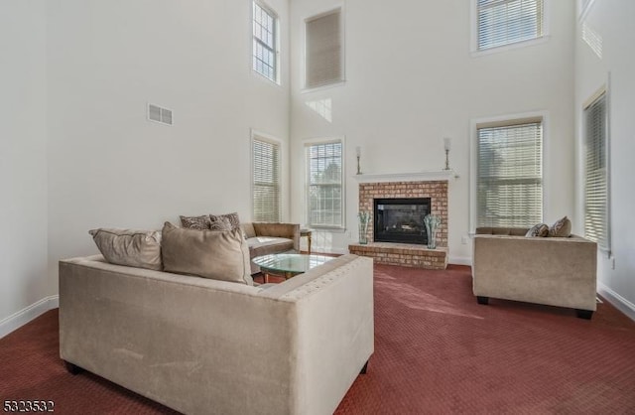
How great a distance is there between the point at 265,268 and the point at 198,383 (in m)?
1.35

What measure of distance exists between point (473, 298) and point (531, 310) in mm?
513

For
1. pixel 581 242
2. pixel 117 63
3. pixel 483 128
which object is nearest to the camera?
pixel 581 242

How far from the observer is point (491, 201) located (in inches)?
192

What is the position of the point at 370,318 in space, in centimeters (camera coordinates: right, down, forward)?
(32, 67, 184)

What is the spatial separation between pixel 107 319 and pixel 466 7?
6.23 metres

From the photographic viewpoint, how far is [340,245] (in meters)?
5.98

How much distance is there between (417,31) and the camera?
532 cm

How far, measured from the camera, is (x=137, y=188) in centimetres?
355

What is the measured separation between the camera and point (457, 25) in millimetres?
5035

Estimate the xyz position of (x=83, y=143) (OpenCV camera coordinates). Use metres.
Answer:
(-2.36, -0.65, 3.06)

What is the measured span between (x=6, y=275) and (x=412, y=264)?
4.70 metres

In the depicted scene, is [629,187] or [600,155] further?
[600,155]

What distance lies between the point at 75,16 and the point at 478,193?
562 cm

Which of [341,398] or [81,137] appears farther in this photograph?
[81,137]

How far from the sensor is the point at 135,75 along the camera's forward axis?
3531mm

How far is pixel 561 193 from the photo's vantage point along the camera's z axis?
14.5 ft

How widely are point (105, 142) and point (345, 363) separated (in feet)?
10.9

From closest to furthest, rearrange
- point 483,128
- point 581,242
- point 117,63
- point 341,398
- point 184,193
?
point 341,398 → point 581,242 → point 117,63 → point 184,193 → point 483,128

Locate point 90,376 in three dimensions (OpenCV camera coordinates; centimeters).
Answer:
(-137, 103, 184)

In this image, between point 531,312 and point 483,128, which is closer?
point 531,312

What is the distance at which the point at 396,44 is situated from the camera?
5484 millimetres

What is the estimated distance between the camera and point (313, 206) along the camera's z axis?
248 inches
